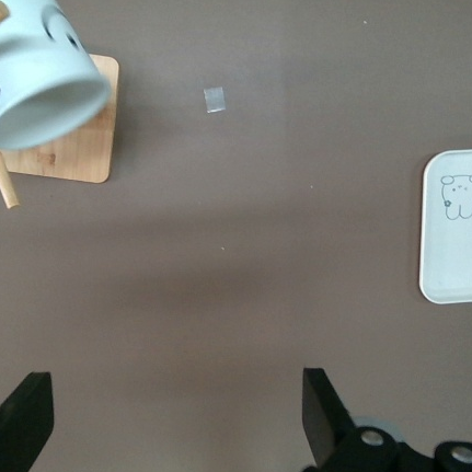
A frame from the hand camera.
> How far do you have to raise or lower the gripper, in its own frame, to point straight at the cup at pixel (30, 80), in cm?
up: 13.9
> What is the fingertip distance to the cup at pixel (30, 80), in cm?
20.1
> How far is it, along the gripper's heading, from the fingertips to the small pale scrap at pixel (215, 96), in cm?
40.2
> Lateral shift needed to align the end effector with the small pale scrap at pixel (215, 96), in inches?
right: 0.8
